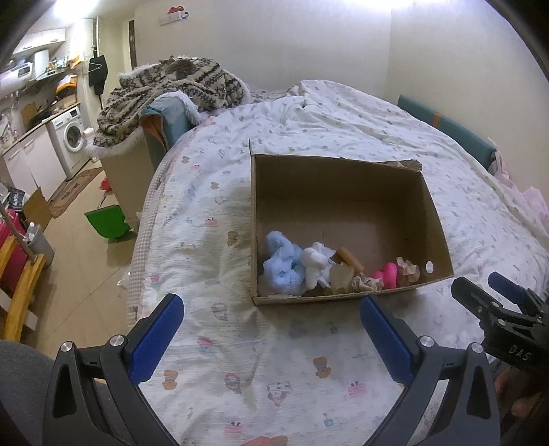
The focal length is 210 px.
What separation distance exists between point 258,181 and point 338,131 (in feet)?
2.17

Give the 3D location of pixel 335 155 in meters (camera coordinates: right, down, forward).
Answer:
(0.203, -0.251, 0.626)

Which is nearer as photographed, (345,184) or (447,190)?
(345,184)

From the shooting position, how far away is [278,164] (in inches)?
11.07

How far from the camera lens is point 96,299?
0.73m

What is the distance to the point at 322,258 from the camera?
24.5 centimetres

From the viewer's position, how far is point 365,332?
9.79 inches

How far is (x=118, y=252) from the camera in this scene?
36.45 inches

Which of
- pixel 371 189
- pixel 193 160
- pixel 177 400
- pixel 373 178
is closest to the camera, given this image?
pixel 177 400

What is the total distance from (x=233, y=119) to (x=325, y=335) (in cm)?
82.2

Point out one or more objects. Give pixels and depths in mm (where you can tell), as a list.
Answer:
- white plush (317,262): 243 mm
- pink toy (386,276): 278 mm
- light blue plush (283,269): 249 mm
- washing machine (74,137)
- open cardboard box (343,178): 312 mm
- green bin (106,223): 865 mm

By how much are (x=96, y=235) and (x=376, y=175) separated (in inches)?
57.43

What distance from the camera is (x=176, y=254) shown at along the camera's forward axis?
0.31 metres

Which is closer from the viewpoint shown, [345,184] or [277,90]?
[345,184]

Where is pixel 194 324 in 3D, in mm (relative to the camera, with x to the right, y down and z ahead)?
(-102, 119, 247)

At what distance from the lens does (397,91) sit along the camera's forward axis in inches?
51.80

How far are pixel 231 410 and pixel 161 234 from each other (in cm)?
29.0

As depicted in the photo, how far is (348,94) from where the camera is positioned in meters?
1.10
